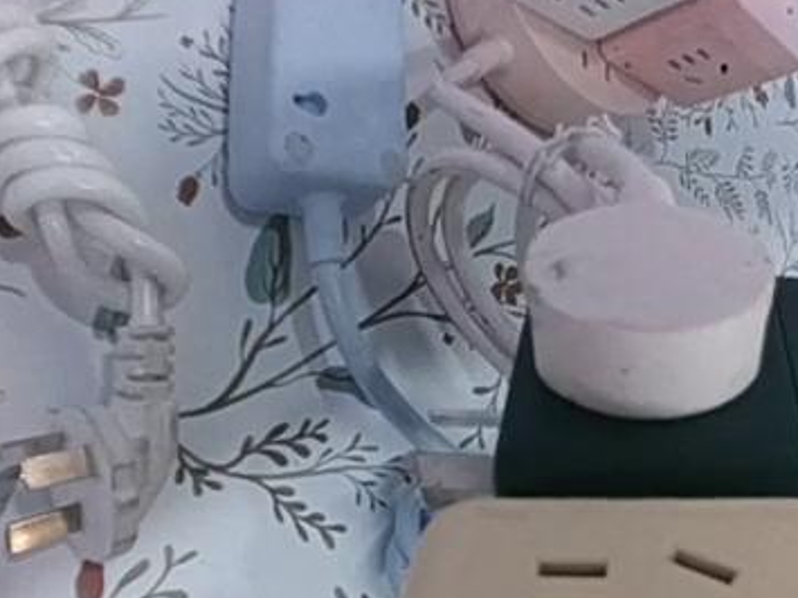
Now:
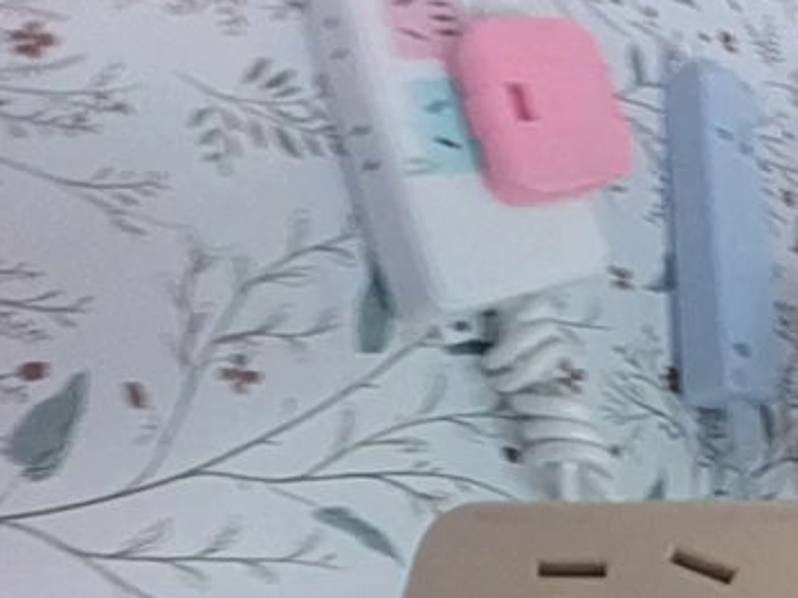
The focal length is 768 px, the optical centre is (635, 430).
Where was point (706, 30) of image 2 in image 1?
out of view
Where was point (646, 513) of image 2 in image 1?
moved
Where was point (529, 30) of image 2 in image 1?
out of view
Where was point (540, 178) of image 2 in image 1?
out of view
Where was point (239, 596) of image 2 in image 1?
out of view
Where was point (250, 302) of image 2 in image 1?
out of view
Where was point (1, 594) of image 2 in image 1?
out of view
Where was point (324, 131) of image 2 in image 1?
out of view
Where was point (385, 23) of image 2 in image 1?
out of view
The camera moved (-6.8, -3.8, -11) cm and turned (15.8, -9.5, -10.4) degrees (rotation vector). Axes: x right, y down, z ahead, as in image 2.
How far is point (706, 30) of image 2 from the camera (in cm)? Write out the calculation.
In image 1: out of view, so can't triangulate
Depth ~ 39.6 cm
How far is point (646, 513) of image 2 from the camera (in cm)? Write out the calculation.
In image 1: it moved, so can't triangulate
Depth ~ 9.1 cm
